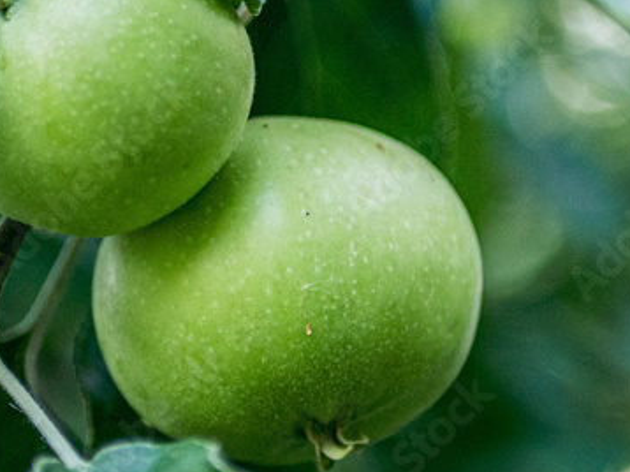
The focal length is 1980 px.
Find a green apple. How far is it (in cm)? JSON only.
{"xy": [294, 295], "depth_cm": 31.4}
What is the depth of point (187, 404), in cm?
32.5
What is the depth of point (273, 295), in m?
0.314
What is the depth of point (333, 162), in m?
0.325
